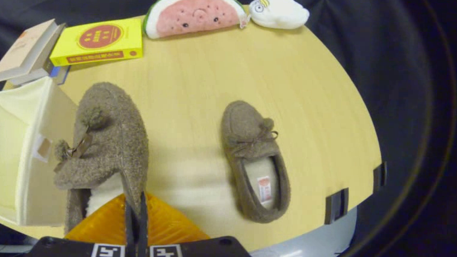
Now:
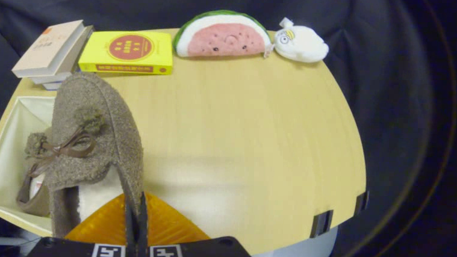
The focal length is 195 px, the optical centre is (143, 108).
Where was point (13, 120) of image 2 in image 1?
out of view
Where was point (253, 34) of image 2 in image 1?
[222, 5]
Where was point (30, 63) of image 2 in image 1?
[6, 65]
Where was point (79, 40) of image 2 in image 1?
[52, 38]
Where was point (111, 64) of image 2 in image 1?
[81, 55]
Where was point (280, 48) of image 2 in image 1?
[257, 17]
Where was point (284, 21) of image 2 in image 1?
out of view
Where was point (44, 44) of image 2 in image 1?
[19, 46]
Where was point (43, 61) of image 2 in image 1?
[17, 61]
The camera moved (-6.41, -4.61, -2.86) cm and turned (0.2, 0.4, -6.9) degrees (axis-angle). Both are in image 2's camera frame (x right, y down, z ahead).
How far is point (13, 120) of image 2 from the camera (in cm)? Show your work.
Match in image 1: out of view, so can't triangulate
Depth: about 34.5 cm
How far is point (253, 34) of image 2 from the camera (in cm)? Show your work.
Match in image 1: (222, 5)
Lens distortion: too large to triangulate
Depth: about 45.8 cm
